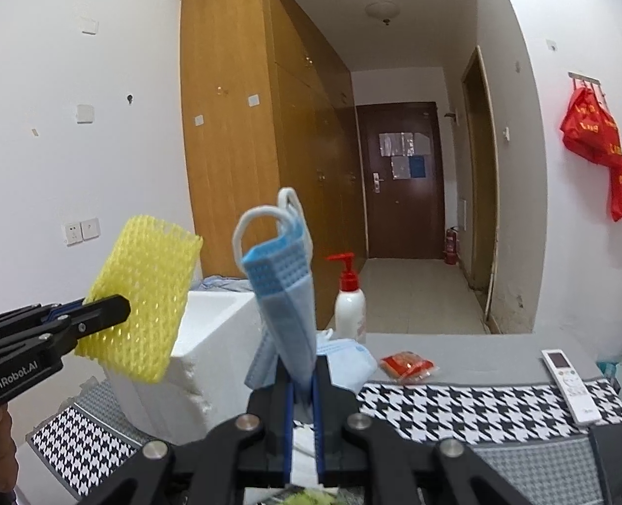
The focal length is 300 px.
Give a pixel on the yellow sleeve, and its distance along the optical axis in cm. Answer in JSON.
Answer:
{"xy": [141, 299], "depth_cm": 17.4}

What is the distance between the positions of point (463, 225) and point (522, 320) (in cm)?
193.9

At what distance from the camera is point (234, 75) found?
134.9 cm

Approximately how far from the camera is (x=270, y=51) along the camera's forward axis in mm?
1312

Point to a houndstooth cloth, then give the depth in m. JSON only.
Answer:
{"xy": [472, 417], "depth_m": 0.304}

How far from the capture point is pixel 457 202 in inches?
128.07

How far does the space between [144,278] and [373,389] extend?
34.8cm

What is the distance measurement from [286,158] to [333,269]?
1037 millimetres

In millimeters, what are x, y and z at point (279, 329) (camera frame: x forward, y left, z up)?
(91, 10, -24)

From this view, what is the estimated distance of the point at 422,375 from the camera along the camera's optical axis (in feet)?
1.292

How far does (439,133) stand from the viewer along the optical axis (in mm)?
3193

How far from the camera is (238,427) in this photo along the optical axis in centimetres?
7.0

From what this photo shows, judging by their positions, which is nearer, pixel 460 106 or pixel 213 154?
pixel 213 154

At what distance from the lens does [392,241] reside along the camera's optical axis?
145.74 inches

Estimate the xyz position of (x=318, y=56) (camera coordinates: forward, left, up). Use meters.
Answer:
(2.072, -0.072, 1.604)

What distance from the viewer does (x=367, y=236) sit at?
3793mm

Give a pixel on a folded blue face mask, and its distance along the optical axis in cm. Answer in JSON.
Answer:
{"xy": [288, 289], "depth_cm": 8.6}

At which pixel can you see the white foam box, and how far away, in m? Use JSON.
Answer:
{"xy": [202, 344], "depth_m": 0.271}

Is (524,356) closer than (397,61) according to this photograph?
Yes

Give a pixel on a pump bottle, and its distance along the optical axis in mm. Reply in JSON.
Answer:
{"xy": [348, 302], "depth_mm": 398}

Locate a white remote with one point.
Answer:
[568, 385]

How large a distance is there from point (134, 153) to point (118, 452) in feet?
4.374

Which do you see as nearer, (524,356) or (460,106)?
(524,356)
